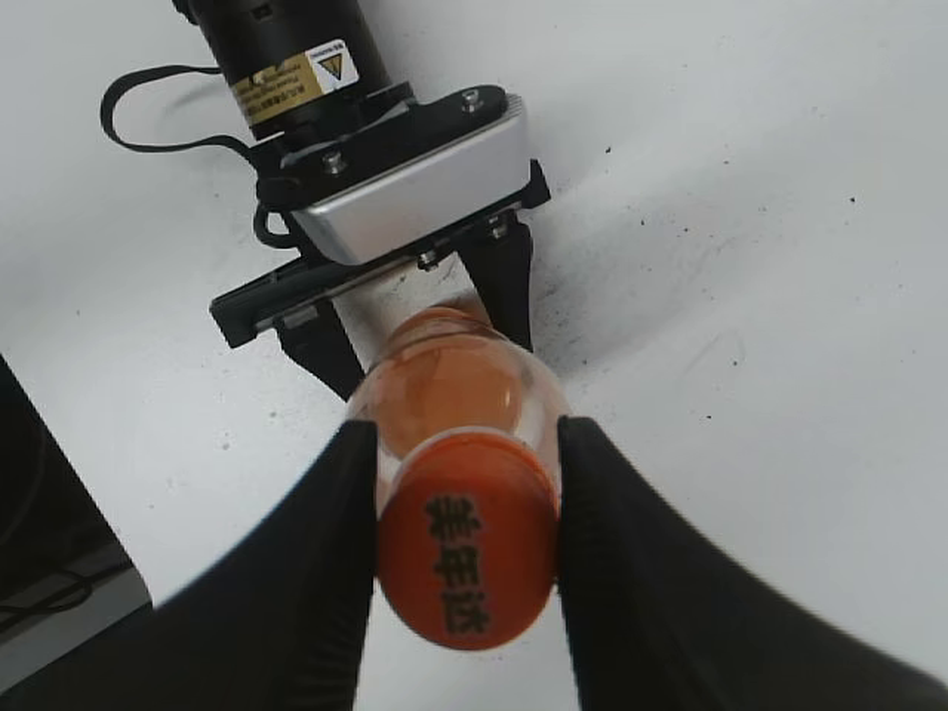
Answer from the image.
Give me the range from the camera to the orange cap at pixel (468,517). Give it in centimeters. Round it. roughly 11 cm
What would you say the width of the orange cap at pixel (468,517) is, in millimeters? roughly 26 mm
